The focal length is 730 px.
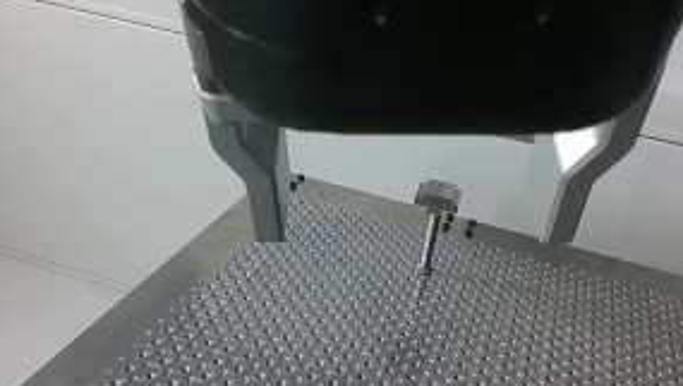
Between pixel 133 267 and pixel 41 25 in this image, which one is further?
pixel 133 267

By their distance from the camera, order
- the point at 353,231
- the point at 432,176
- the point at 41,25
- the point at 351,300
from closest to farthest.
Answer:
the point at 351,300
the point at 353,231
the point at 432,176
the point at 41,25

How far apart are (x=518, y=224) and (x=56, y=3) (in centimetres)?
106.4

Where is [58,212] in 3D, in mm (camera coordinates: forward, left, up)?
(1775, 679, -46)

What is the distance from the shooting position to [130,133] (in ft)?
5.319

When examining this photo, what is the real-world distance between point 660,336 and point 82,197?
1361 mm

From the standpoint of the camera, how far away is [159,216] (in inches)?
66.25

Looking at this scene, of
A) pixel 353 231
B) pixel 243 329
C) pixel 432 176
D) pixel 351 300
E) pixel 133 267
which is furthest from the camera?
pixel 133 267

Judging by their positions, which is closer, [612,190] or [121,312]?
[121,312]

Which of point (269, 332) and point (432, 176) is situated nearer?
point (269, 332)

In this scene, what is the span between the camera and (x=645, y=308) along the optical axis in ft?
2.659

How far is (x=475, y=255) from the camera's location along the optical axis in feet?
2.860

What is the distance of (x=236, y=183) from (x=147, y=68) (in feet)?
0.998

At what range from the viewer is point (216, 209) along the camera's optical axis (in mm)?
1627

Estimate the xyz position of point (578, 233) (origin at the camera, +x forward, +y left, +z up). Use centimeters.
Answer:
(136.1, -44.7, -7.7)

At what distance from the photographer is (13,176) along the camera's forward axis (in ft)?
5.837

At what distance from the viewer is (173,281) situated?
0.741 metres

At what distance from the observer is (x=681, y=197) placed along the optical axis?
1.276m

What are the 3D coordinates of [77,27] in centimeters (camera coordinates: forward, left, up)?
(156.2, 55.8, 35.1)

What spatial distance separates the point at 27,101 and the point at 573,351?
1.393 meters

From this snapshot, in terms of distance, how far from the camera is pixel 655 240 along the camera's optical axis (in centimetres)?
131.9

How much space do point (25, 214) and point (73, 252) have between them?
0.151m

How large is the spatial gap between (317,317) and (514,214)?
30.81 inches
